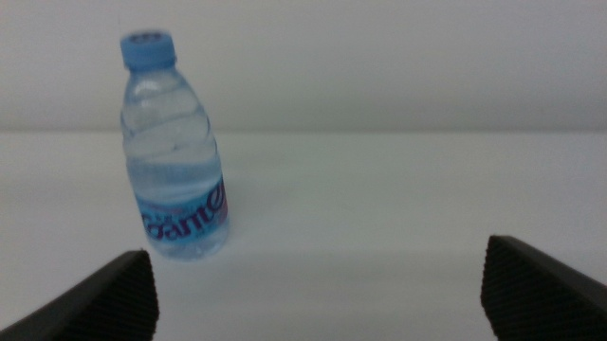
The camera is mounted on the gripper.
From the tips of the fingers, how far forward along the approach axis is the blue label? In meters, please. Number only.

0.19

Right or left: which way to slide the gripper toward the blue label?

left

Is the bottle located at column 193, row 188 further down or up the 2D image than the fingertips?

up

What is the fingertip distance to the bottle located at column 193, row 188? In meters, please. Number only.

0.22

